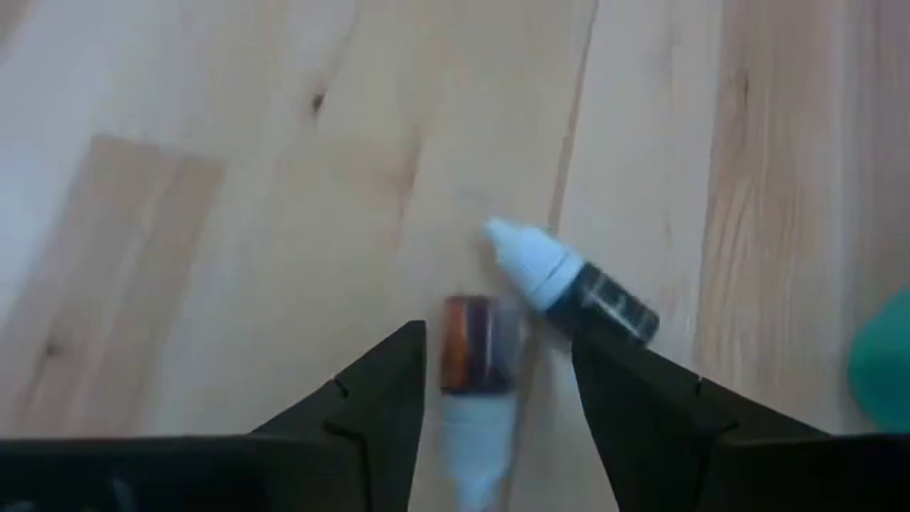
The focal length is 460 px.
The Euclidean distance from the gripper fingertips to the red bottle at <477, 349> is 0.8 cm.
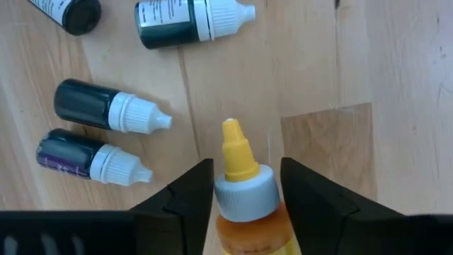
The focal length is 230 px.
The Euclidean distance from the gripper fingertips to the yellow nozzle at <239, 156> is 1.8 cm.
